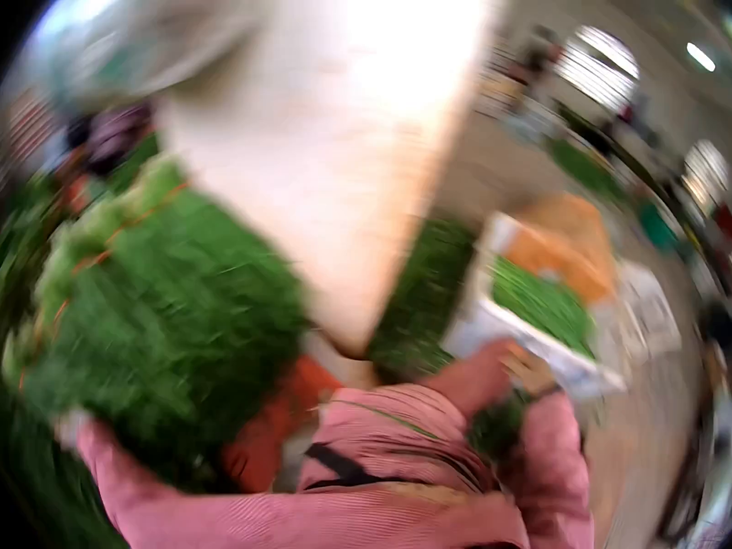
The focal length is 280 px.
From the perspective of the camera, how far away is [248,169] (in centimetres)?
50.2

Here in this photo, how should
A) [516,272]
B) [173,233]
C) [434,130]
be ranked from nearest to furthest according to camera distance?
1. [434,130]
2. [173,233]
3. [516,272]

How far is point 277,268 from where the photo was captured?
2.069 feet

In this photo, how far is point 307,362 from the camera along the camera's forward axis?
81.0 centimetres

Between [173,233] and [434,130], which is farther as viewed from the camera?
[173,233]

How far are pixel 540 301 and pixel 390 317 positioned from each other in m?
0.541

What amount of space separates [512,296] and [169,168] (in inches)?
42.58

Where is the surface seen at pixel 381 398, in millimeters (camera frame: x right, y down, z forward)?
(27, 223, 473)

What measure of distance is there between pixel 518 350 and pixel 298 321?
22.49 inches

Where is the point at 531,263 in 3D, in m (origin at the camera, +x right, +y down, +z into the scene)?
(0.583, -0.041, 0.867)

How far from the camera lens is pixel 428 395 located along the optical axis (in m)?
0.450

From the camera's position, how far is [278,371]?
0.783 m

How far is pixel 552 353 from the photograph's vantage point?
26.67 inches

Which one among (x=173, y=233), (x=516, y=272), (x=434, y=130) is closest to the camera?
(x=434, y=130)

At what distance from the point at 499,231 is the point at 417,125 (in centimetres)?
70.7

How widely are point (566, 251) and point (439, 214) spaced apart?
62.7 centimetres

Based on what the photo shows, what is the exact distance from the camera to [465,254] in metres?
1.297

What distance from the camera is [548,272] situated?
854 mm

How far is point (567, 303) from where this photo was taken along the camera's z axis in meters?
0.832

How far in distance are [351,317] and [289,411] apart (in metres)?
0.344

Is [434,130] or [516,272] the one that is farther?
[516,272]

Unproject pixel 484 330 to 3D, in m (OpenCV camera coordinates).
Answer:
(0.319, 0.151, 0.701)
